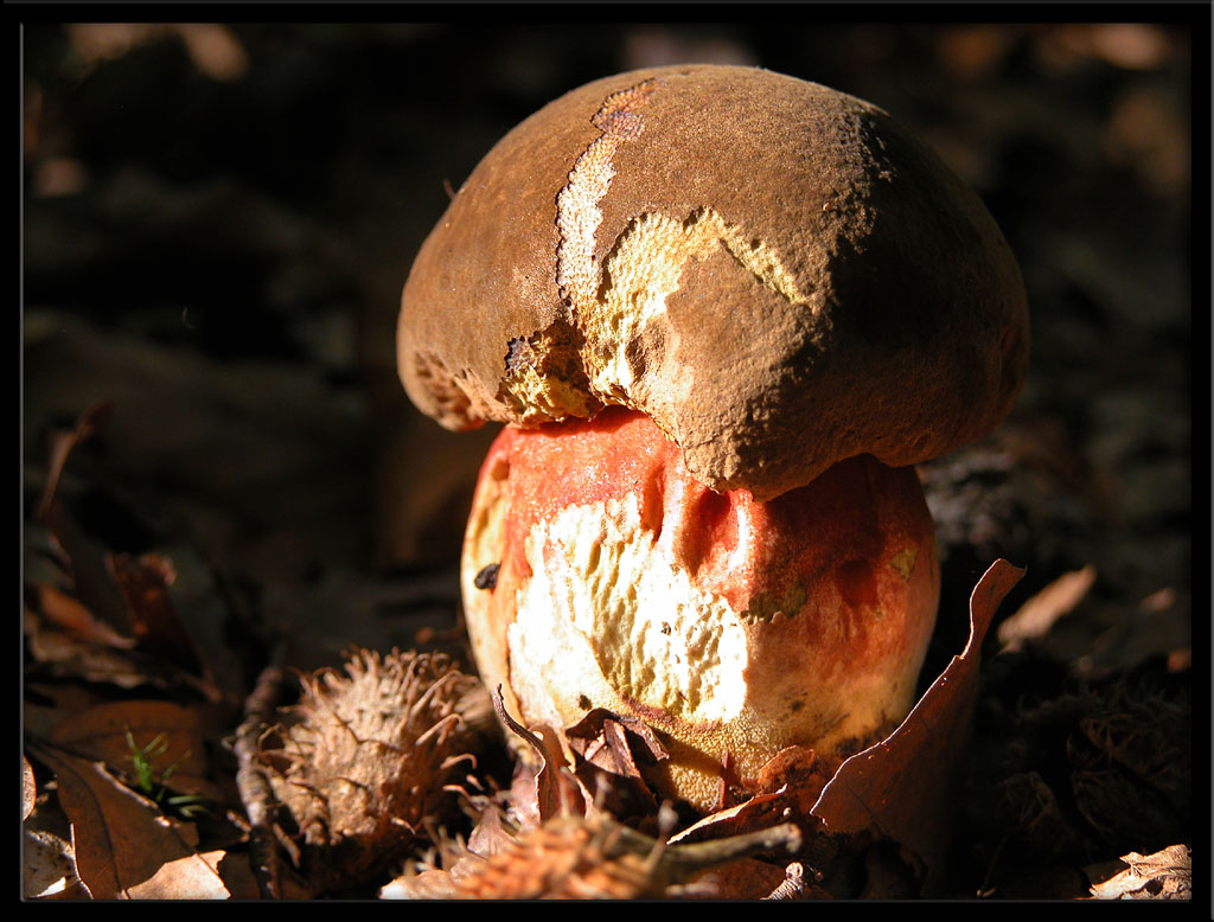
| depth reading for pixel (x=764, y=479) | 4.4 inches |
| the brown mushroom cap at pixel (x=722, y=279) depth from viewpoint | 4.3 inches |
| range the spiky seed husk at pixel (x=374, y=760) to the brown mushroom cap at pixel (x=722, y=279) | 2.1 inches |
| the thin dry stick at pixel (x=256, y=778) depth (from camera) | 5.3 inches |
